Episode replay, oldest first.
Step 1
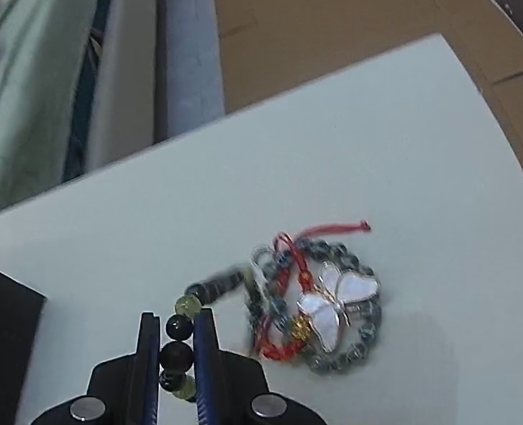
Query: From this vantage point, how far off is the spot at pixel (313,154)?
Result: 10.5 in
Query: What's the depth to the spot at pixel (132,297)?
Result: 10.6 in
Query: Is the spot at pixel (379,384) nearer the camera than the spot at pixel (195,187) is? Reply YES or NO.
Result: YES
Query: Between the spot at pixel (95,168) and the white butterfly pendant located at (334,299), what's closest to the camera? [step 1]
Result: the white butterfly pendant located at (334,299)
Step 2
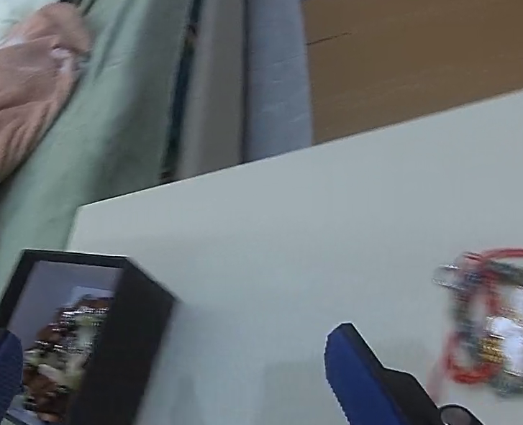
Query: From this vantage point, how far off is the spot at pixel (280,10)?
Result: 50.1 in
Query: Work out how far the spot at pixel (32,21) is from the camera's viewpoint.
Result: 23.4 in
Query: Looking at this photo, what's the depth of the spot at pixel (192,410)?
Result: 9.4 in
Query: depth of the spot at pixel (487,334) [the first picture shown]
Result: 7.0 in
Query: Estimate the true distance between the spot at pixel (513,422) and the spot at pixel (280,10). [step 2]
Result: 51.8 in
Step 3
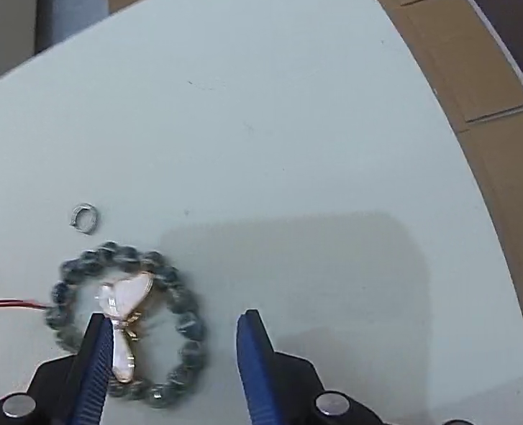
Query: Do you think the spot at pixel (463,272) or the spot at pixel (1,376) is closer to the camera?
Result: the spot at pixel (463,272)
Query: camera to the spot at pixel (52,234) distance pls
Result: 7.2 in
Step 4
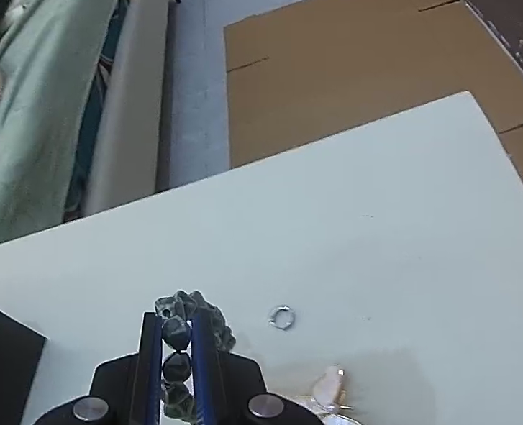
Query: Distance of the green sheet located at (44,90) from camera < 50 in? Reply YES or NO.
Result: YES
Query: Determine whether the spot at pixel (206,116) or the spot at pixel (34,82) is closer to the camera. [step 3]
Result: the spot at pixel (206,116)
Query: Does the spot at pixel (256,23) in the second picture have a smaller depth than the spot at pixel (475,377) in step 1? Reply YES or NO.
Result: NO
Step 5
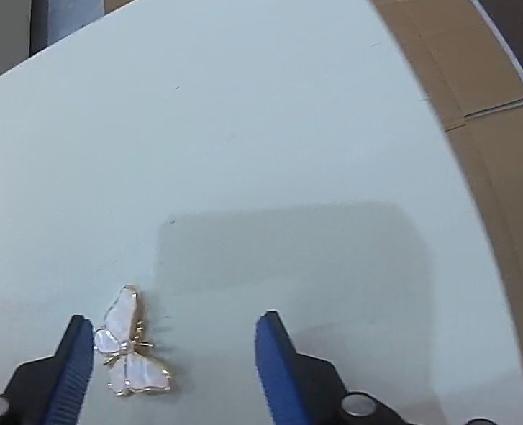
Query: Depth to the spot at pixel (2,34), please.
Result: 25.3 in
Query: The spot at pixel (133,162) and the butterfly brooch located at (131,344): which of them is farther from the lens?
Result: the spot at pixel (133,162)
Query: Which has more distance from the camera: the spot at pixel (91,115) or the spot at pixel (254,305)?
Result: the spot at pixel (91,115)
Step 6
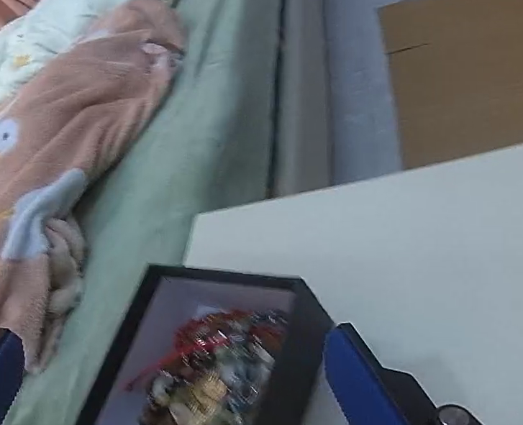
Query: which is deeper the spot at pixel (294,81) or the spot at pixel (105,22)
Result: the spot at pixel (294,81)
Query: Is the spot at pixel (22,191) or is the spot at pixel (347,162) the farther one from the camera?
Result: the spot at pixel (347,162)
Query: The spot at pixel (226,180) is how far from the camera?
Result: 17.5 in
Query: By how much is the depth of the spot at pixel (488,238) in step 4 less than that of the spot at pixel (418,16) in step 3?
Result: 18.7 in
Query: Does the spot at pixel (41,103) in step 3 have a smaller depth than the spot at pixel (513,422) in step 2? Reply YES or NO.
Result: NO
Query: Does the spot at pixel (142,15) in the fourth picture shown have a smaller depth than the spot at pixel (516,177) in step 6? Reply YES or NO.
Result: NO
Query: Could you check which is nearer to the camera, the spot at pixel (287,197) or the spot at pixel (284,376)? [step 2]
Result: the spot at pixel (284,376)
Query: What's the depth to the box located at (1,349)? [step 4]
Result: 9.4 in
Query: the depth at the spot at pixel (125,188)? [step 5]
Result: 7.0 in
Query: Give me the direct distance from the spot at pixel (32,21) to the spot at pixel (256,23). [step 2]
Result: 32.7 in
